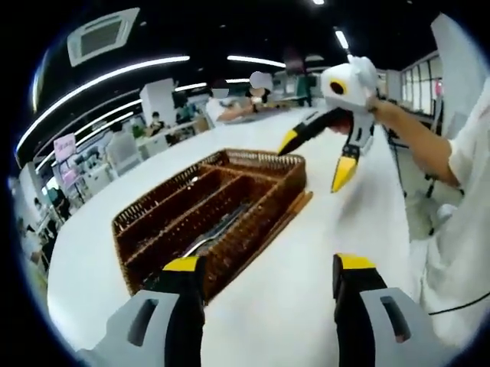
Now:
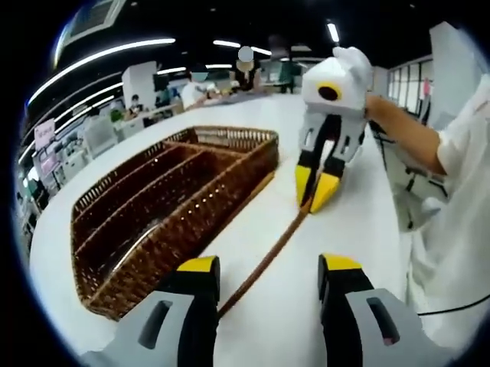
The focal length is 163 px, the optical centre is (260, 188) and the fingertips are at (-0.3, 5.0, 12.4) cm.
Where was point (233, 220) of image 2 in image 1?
[275, 239]
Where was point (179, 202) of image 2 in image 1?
[224, 220]
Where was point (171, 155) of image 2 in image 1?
[208, 177]
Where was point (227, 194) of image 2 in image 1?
[267, 214]
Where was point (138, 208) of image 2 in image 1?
[188, 226]
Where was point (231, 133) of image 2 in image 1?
[262, 156]
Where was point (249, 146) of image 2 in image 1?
[279, 168]
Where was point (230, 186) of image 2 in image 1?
[269, 207]
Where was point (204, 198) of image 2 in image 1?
[251, 218]
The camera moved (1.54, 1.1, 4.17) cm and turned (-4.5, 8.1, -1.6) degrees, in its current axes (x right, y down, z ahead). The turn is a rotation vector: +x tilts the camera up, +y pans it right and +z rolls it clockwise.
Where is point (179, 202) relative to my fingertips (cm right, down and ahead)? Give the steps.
Match in image 1: (224, 220)
Lens distortion: too large to triangulate
Estimated depth ≈ 20.6 cm
Right of the camera ≈ -11.3 cm
Down from the camera ≈ 1.9 cm
From the fingertips = (right, down, depth) - fingertips = (-11.3, 1.9, 20.6) - (-0.3, 5.0, 12.4) = (-11.0, -3.1, 8.2) cm
Between the fingers? no
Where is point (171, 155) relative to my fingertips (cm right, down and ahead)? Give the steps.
Match in image 1: (208, 177)
Lens distortion: too large to triangulate
Estimated depth ≈ 26.7 cm
Right of the camera ≈ -16.7 cm
Down from the camera ≈ -6.1 cm
From the fingertips = (right, down, depth) - fingertips = (-16.7, -6.1, 26.7) - (-0.3, 5.0, 12.4) = (-16.4, -11.1, 14.3) cm
Between the fingers? no
